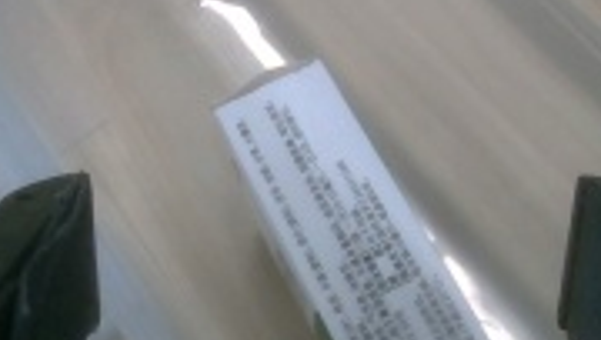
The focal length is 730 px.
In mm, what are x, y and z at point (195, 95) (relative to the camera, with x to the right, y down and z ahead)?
(-40, -28, 273)

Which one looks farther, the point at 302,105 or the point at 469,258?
the point at 469,258

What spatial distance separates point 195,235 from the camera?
25.4 cm

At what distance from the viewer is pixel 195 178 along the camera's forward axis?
0.261 meters

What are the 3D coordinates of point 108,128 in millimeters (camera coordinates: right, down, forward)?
(-72, -16, 270)

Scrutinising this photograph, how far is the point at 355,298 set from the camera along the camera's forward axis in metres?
0.145

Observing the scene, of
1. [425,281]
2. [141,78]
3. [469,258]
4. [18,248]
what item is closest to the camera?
[18,248]

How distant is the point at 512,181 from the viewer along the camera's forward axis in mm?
256

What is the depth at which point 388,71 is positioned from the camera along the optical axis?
0.273m

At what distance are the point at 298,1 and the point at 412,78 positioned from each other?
5.5 centimetres

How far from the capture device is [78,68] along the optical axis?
0.279 metres

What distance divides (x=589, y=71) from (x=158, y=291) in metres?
0.173

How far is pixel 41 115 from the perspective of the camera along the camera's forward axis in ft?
0.895

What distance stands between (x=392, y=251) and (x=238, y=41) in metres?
0.154

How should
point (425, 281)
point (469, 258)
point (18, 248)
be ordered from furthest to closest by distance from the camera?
point (469, 258) > point (425, 281) > point (18, 248)

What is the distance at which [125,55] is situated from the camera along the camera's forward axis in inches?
11.05

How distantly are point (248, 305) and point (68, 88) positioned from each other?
0.110m

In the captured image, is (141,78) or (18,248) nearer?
(18,248)

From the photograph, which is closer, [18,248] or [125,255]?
[18,248]

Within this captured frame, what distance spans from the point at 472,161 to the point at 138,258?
0.122m

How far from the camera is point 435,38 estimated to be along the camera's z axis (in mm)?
277

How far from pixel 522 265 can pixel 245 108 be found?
5.08 inches

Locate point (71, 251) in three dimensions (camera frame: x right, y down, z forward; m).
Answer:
(-0.028, 0.010, 0.088)
